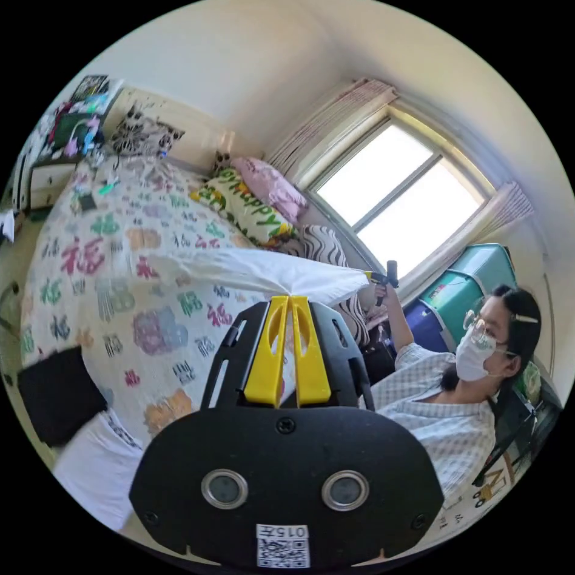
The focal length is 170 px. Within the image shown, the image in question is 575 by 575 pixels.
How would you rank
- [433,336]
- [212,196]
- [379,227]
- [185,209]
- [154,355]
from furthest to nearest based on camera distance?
[379,227], [212,196], [185,209], [433,336], [154,355]

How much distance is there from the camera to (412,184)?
1.662 m

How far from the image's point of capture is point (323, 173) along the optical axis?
2333mm

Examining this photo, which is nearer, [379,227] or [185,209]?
[185,209]

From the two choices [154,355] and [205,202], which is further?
[205,202]

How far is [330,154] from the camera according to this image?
2.035 meters

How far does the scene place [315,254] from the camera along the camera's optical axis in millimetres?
1667

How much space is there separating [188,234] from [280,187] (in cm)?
123.1

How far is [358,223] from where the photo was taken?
2.145 meters

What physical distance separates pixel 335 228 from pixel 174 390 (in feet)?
7.238

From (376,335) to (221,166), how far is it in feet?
9.325

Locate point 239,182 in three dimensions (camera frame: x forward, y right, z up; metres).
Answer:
(1.841, -0.598, 1.297)

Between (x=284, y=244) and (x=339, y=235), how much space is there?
2.374ft

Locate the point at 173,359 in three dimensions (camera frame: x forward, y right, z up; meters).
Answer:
(0.556, -0.454, -0.280)

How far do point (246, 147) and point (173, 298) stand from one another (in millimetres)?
2756

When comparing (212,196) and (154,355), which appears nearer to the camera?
(154,355)

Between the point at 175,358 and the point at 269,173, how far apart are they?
216.3cm

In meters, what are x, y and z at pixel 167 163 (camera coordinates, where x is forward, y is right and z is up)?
(1.277, -1.286, 1.333)

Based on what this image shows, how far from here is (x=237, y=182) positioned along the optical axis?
1832 millimetres

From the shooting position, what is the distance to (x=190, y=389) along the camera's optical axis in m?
0.524

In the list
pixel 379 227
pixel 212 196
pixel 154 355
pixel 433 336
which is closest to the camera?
pixel 154 355

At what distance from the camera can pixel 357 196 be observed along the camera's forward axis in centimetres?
217.8

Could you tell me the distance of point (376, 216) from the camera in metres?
2.034
